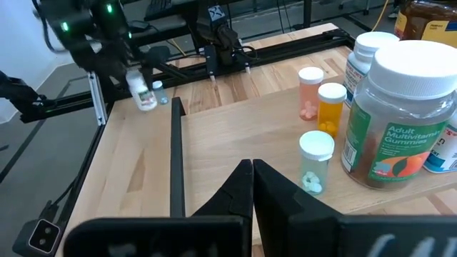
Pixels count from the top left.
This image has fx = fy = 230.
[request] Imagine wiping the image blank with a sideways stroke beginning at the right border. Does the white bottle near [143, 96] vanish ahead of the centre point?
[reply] no
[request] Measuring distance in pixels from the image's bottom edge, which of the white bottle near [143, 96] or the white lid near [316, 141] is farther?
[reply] the white bottle
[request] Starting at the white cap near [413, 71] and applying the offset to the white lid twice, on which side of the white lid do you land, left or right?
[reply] left
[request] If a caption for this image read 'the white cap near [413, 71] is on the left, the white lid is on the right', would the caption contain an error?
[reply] yes
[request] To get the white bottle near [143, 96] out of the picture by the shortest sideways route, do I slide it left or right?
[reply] left
